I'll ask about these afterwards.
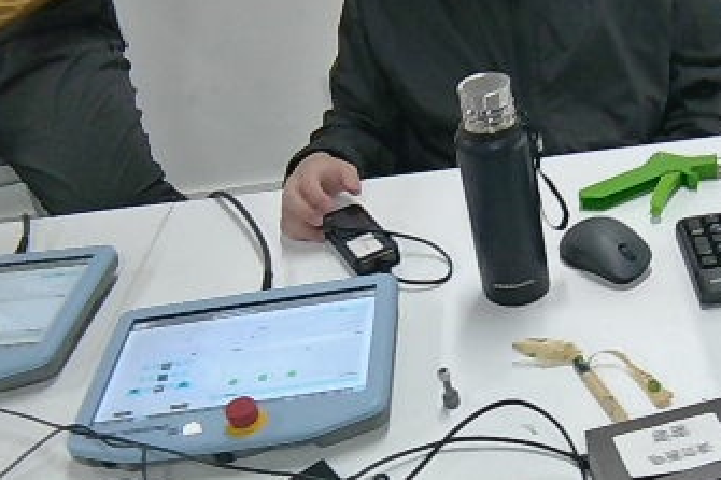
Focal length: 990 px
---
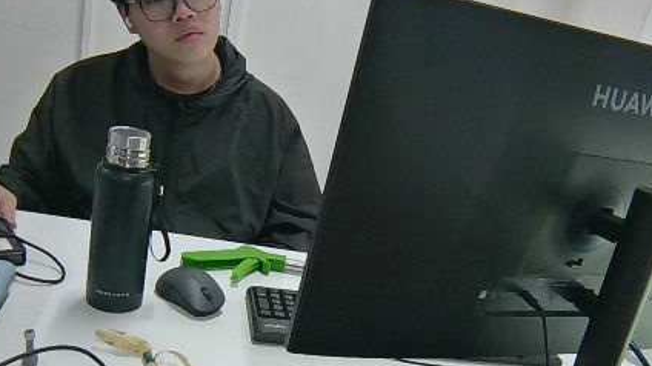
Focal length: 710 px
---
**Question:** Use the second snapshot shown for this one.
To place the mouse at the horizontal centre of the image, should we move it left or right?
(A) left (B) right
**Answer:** (B) right

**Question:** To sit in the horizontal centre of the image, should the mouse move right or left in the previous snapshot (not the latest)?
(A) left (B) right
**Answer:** (A) left

